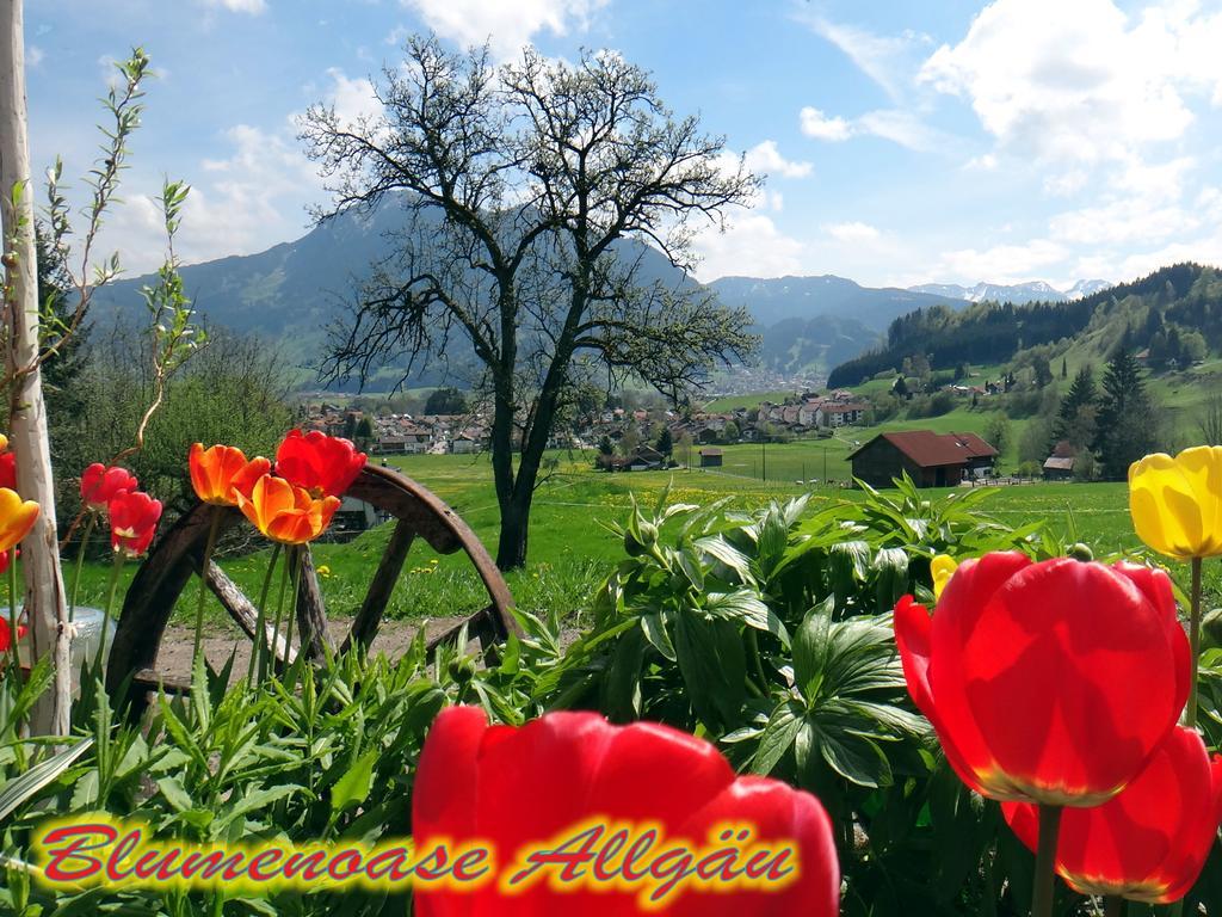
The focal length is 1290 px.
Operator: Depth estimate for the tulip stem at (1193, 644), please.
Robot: Approximately 688 mm
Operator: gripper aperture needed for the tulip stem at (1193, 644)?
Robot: Approximately 7 mm
